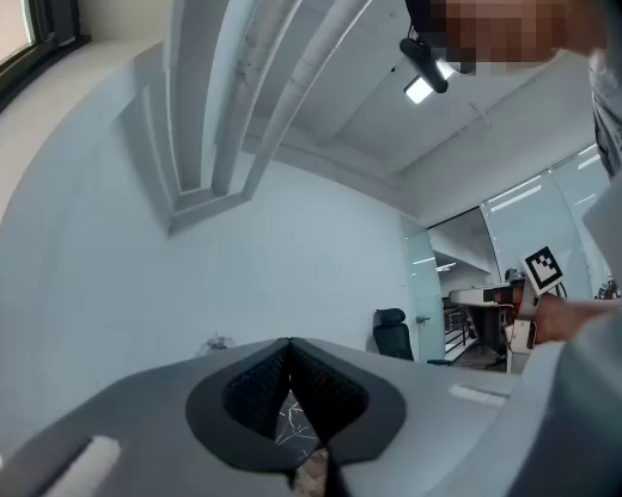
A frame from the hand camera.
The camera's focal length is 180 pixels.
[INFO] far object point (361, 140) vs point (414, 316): Point (361, 140)
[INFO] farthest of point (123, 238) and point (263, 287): Point (263, 287)
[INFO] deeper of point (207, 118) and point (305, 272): Point (305, 272)
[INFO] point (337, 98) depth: 180 cm
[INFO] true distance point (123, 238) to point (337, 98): 243 cm
